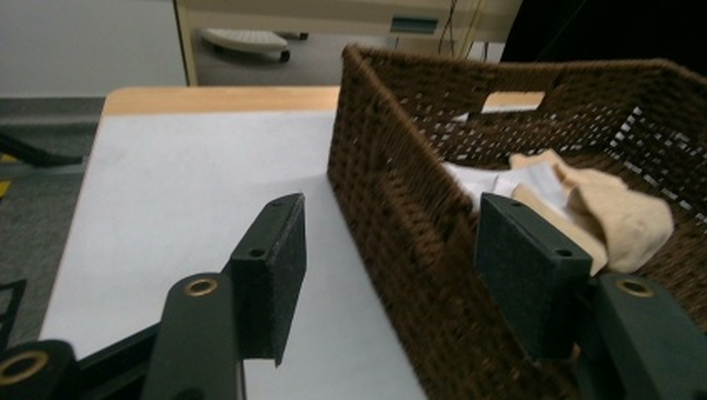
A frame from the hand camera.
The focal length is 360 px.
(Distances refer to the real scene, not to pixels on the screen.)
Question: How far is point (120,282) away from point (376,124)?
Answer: around 7.9 inches

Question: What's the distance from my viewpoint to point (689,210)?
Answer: around 15.2 inches

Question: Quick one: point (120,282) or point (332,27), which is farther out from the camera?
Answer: point (332,27)

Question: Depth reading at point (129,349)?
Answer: around 2.4 inches

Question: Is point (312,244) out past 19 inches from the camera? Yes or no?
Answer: no

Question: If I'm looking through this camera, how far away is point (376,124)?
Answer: around 9.3 inches

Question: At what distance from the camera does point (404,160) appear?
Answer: around 8.1 inches

